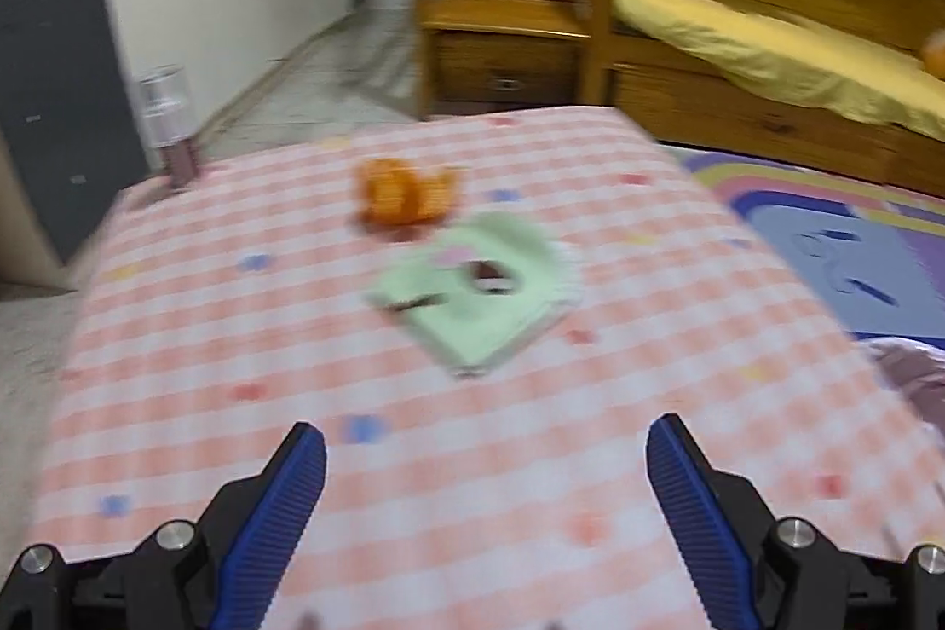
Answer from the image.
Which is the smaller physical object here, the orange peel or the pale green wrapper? orange peel
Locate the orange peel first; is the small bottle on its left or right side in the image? left
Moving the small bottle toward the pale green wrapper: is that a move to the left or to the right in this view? right
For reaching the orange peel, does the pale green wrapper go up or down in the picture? up
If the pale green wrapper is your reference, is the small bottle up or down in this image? up
